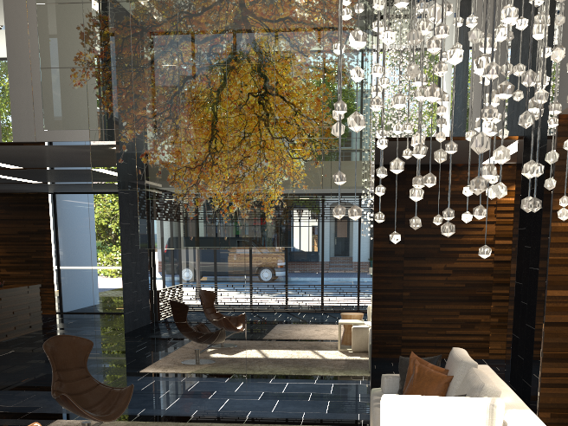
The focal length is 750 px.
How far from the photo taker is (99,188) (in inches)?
300

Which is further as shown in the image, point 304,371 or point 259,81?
point 304,371

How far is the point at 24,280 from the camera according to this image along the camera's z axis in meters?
17.8

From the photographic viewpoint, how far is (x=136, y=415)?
289 inches

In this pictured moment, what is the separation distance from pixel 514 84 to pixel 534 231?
167 cm

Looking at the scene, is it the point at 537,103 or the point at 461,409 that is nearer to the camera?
the point at 537,103

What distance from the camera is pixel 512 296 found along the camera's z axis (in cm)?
817

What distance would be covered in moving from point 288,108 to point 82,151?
10.7 feet

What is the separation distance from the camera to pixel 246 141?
7463 mm

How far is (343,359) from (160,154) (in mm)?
2909

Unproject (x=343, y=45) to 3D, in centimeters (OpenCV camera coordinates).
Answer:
(17, -45, 224)

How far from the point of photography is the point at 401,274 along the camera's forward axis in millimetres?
11050

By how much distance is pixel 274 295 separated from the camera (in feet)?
27.3

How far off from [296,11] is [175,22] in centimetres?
113

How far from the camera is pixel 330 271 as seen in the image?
8257 mm

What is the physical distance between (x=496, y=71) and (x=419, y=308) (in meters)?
9.64

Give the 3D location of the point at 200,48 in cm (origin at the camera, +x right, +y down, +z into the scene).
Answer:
(-78, -148, 754)

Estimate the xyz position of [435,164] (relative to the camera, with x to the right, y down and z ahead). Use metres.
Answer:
(2.17, -0.66, 11.07)

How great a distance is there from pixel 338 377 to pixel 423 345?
10.3 ft

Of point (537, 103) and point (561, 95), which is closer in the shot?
point (537, 103)

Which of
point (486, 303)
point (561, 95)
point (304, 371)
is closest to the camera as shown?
point (561, 95)

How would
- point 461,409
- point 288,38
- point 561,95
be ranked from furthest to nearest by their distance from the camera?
1. point 288,38
2. point 561,95
3. point 461,409

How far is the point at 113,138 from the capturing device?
7.60 meters
